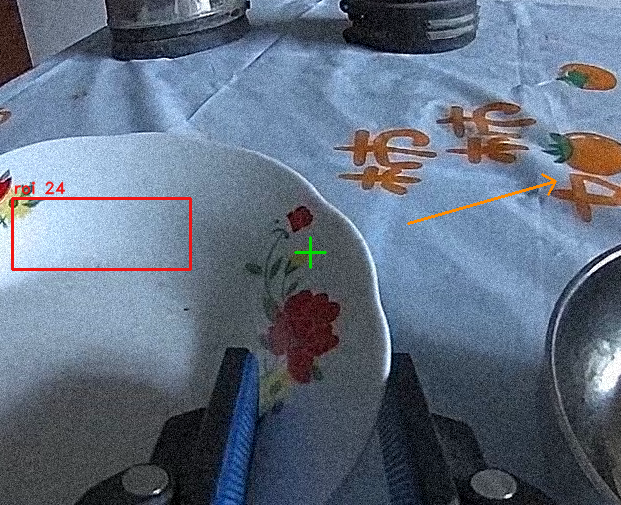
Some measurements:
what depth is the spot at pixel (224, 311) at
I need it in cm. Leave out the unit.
16.1
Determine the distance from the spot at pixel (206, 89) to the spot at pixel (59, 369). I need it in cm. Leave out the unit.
37.0
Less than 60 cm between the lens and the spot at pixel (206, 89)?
yes
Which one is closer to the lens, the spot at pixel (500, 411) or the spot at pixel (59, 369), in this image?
spot at pixel (59, 369)
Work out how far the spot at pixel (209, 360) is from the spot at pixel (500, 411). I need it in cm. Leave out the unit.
10.8
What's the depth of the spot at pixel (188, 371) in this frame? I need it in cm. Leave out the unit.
15.3
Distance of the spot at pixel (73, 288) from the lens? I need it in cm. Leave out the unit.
17.2
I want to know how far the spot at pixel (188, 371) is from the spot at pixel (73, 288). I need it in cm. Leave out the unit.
4.8
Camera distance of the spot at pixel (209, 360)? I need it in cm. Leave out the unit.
15.4
